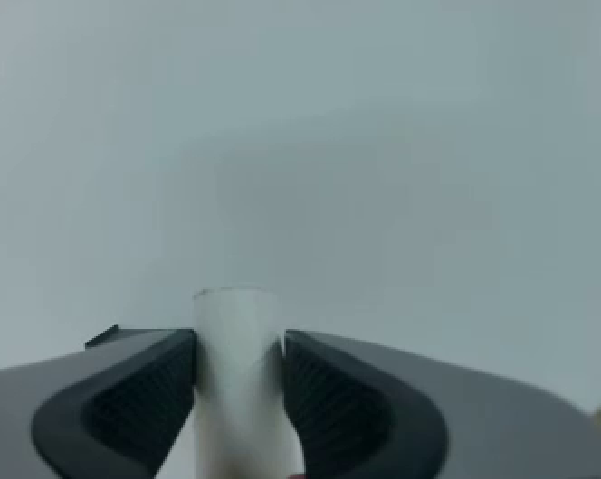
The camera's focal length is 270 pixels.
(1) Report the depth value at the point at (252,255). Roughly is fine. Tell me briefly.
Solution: Maybe 37 centimeters.
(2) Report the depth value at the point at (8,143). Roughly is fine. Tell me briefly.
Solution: Maybe 32 centimeters.
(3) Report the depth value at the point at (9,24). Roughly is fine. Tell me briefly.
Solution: Maybe 29 centimeters.
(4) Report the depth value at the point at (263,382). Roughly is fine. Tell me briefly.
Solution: Maybe 11 centimeters.
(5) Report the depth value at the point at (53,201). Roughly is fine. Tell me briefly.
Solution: Maybe 34 centimeters.
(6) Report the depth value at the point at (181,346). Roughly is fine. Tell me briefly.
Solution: Maybe 10 centimeters.
